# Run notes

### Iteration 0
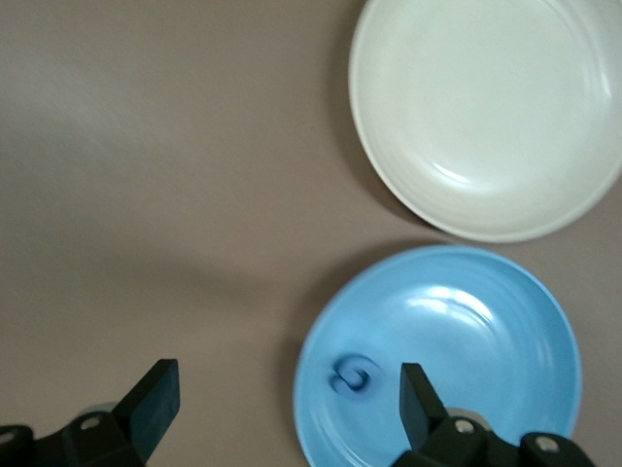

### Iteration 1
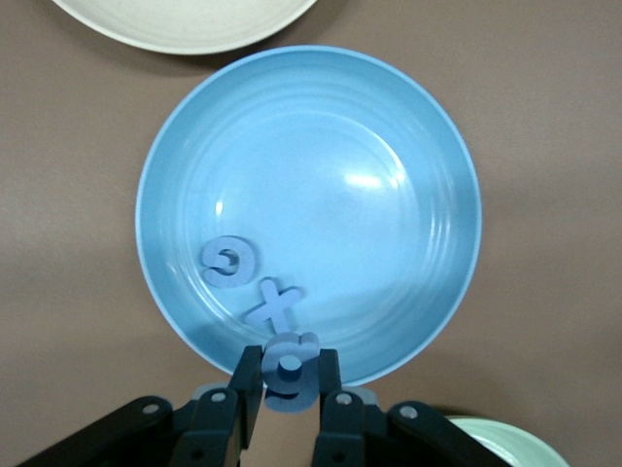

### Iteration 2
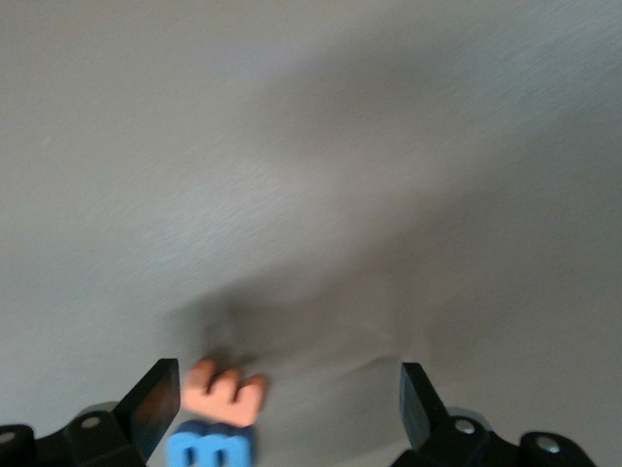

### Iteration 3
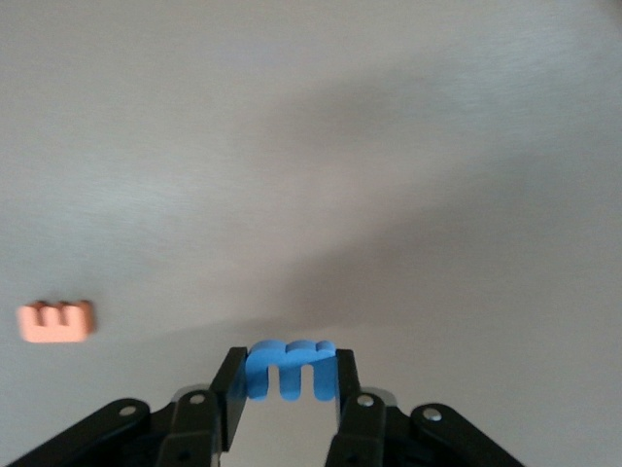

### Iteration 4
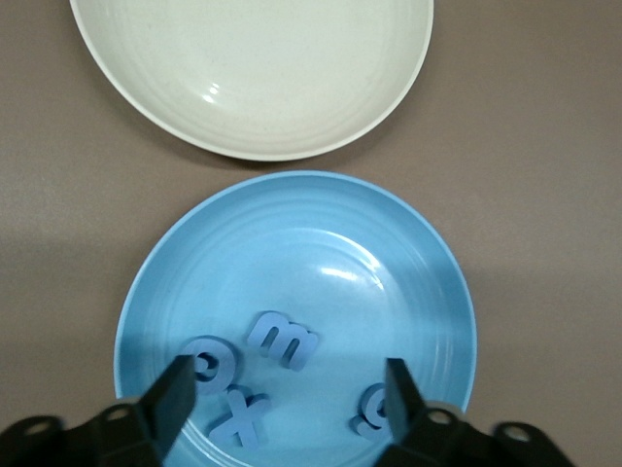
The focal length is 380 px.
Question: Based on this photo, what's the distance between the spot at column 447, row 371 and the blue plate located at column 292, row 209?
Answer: approx 13.4 centimeters

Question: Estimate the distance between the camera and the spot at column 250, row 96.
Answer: About 22.0 centimeters from the camera.

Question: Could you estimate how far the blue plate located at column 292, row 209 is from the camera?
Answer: 21.5 centimeters or so.

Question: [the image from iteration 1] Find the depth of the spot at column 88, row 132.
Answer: I'd say 22.2 centimeters.

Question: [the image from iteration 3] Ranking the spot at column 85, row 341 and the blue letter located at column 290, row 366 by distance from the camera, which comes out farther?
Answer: That's the spot at column 85, row 341.

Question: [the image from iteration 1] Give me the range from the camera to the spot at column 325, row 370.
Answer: 13.9 centimeters, roughly.

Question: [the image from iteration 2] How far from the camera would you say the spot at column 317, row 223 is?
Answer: I'd say 14.8 centimeters.

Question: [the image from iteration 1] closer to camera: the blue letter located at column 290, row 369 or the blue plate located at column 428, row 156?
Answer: The blue letter is closer to the camera.

